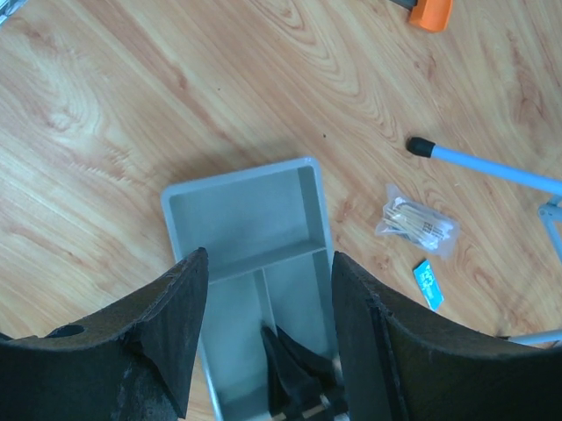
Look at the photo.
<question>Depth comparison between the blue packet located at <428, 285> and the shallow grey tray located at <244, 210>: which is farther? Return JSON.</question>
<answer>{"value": "blue packet"}</answer>
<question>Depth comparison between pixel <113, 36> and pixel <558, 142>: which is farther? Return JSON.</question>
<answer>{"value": "pixel <558, 142>"}</answer>
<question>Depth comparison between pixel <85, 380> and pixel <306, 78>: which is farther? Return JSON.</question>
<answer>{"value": "pixel <306, 78>"}</answer>
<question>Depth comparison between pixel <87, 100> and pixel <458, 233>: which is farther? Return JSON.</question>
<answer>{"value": "pixel <458, 233>"}</answer>
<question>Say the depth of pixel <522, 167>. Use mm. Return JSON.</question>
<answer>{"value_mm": 512}</answer>
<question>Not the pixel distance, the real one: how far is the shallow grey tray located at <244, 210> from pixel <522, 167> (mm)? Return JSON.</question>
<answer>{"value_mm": 393}</answer>
